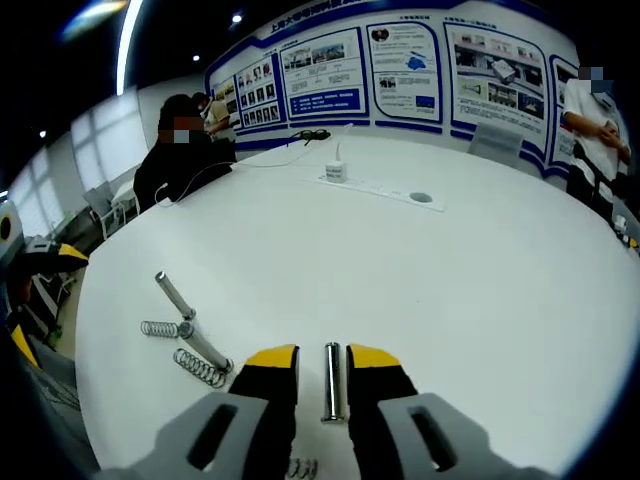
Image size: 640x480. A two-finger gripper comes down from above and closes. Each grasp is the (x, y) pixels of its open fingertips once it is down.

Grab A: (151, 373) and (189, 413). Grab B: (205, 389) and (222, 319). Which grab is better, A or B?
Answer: B

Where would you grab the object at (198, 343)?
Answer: [[182, 379], [218, 317]]

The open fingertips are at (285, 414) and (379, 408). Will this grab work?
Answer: Yes

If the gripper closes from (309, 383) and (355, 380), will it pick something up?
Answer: Yes

